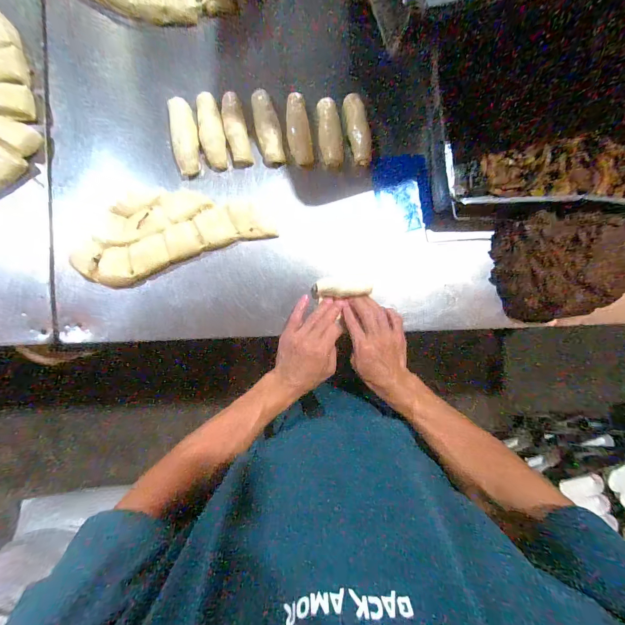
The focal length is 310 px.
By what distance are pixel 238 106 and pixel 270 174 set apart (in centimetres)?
10.5

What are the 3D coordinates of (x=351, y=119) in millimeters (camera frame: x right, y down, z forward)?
(59, -291, 471)

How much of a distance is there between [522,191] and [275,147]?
38.4cm

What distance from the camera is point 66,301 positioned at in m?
0.47

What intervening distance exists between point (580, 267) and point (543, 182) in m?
0.14

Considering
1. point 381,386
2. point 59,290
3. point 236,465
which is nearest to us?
point 236,465

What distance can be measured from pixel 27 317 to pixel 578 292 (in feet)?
2.72

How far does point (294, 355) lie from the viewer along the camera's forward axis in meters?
0.43

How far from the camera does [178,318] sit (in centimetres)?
49.4

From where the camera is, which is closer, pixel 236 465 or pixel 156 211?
pixel 236 465

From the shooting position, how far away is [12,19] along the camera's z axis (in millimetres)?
459

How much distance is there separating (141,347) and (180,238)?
0.18 m

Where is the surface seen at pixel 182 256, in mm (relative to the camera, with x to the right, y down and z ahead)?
(-193, -83, 465)

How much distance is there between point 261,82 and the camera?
0.51m

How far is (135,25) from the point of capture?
458mm

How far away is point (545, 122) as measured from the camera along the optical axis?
463 mm

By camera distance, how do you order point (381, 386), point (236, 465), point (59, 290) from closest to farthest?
point (236, 465) < point (381, 386) < point (59, 290)

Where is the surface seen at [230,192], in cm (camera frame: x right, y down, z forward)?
(-12.5, -18.3, 47.5)

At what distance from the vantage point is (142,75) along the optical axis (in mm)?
470

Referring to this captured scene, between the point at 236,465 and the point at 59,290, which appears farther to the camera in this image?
the point at 59,290

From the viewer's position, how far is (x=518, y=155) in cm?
48.0

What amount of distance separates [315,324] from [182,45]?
18.38 inches
